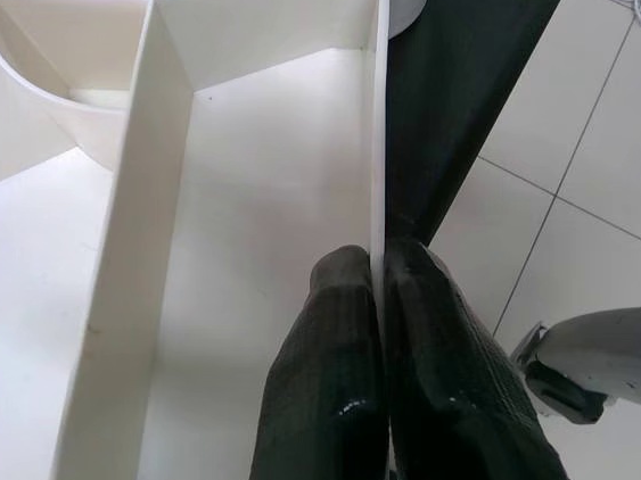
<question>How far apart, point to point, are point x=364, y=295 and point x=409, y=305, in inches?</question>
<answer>They're about 0.3 inches apart.</answer>
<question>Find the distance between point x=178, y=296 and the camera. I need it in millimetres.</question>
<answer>Maybe 139 millimetres.</answer>
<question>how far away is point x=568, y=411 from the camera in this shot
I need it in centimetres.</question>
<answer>It's about 43.4 centimetres away.</answer>
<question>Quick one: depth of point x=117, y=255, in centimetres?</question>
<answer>I'd estimate 12.3 centimetres.</answer>
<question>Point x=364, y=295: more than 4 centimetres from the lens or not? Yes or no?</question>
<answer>yes</answer>
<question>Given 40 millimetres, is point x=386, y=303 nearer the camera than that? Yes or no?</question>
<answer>no</answer>
